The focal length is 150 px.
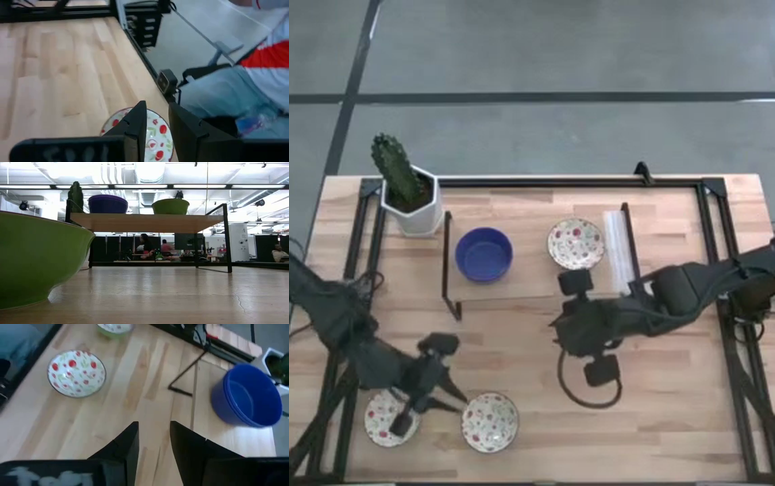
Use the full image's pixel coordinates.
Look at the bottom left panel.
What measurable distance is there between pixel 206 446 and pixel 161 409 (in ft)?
1.17

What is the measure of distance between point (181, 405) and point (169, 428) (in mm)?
84

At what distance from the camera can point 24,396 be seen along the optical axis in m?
0.33

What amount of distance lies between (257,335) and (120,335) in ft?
8.14

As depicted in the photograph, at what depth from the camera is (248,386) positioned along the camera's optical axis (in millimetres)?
297

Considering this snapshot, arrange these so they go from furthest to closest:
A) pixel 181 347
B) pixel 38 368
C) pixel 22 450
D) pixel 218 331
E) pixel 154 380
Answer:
pixel 218 331 → pixel 181 347 → pixel 154 380 → pixel 38 368 → pixel 22 450

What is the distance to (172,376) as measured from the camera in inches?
18.60

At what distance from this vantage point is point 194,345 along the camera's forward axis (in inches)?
21.83

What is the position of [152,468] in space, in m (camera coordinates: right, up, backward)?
(0.022, -0.158, -0.359)

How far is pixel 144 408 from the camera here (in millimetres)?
406

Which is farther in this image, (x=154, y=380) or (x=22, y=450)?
(x=154, y=380)

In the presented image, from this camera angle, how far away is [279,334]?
226.2 cm

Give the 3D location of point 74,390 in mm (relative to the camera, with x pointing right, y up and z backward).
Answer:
(-172, 35, -360)

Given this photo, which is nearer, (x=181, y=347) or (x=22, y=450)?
(x=22, y=450)

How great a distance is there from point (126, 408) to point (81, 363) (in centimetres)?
16.1

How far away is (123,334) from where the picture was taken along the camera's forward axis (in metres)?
0.42

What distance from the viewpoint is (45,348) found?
379mm
